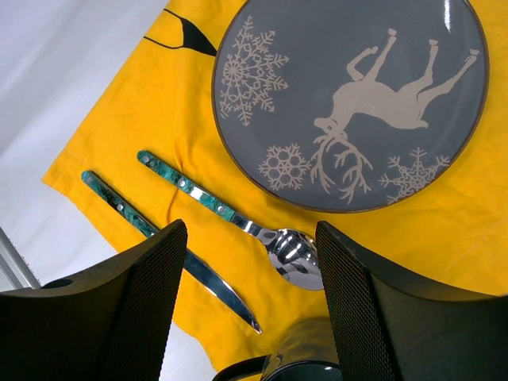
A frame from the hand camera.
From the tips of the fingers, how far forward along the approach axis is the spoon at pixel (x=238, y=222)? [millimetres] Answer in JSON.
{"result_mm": 72}
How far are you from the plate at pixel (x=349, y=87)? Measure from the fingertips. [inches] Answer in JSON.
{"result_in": 7}
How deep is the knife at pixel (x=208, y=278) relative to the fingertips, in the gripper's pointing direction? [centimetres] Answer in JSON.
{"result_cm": 4}
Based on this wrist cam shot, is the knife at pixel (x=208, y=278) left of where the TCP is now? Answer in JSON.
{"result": true}
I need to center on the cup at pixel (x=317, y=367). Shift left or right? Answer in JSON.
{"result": "right"}
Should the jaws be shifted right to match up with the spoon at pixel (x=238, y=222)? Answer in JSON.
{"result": false}
